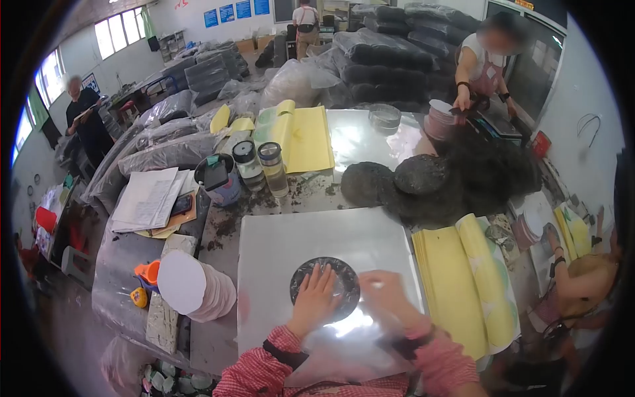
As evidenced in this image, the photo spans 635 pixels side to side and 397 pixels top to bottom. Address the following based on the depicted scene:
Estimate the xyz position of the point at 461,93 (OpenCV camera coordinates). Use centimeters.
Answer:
(57.9, -43.5, 59.2)

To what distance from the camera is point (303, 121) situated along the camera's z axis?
36.56 inches

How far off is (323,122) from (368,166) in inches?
13.59

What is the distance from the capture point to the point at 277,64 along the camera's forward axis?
3.07m

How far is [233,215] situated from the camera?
0.65 meters

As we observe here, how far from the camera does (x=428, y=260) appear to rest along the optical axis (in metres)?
0.53

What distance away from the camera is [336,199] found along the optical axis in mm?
683

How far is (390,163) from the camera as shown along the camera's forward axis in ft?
2.61

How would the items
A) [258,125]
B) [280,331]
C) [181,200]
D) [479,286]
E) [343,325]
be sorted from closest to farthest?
[280,331] → [479,286] → [181,200] → [343,325] → [258,125]

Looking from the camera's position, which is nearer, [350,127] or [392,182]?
[392,182]

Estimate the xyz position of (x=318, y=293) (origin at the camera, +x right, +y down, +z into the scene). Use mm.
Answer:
(-3, 215, 435)

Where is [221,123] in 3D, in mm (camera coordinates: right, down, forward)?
(-463, -361, 824)

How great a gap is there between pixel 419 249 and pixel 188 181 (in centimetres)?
90.5

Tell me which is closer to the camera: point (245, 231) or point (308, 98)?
point (245, 231)

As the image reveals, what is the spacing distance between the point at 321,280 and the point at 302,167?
17.29 inches

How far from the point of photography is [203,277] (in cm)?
35.6

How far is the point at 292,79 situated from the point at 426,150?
1.39 metres

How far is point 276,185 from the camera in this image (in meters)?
0.65

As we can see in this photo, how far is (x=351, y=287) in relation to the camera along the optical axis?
47.6cm

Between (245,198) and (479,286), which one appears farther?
(245,198)

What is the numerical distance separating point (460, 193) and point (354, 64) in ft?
4.76

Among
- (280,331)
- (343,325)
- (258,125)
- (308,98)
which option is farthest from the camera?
(308,98)

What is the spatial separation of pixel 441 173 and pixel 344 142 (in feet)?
1.37
